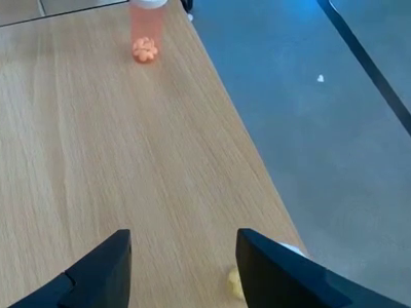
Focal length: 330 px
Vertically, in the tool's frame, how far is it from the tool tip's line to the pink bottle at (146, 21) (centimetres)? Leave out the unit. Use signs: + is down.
-8.2

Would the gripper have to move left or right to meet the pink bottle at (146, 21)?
left

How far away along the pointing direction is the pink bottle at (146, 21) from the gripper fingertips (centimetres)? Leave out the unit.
17.0

